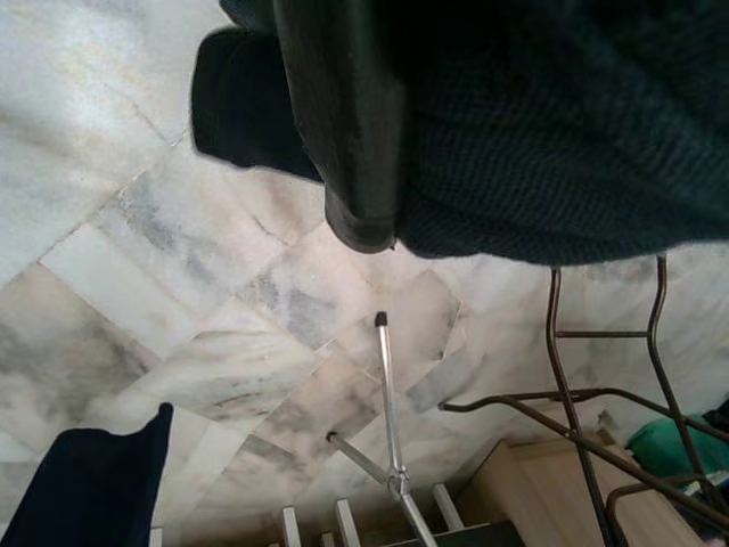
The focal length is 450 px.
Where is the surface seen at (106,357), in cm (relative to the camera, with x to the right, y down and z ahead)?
(-52.2, 15.4, 89.6)

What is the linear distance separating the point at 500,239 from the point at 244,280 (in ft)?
2.795

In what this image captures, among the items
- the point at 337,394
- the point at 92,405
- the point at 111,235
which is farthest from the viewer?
the point at 337,394

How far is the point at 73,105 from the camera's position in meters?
0.630

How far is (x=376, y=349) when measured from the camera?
1.145 m

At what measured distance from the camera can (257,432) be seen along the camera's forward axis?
1.201m

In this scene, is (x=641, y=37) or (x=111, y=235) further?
(x=111, y=235)

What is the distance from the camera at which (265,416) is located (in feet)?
3.838

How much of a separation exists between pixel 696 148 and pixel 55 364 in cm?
105.0

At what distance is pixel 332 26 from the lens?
0.228 feet

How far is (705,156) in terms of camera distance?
7.0 centimetres

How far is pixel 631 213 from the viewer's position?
7.0 cm

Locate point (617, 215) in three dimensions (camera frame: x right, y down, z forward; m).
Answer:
(0.038, -0.010, 0.070)

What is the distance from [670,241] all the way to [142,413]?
1141 millimetres

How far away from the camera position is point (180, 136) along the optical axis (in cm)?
69.7

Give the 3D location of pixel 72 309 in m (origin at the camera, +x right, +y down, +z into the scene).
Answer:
(-0.534, 0.053, 0.811)

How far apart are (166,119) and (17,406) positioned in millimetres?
675

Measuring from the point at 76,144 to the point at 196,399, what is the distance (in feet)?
2.015

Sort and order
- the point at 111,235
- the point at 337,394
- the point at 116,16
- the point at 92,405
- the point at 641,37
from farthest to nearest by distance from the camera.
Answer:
the point at 337,394 > the point at 92,405 > the point at 111,235 > the point at 116,16 > the point at 641,37

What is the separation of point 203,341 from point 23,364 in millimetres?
324

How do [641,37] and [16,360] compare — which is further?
[16,360]

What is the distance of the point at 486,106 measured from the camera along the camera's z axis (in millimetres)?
65

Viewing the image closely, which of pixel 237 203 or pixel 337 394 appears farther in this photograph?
pixel 337 394
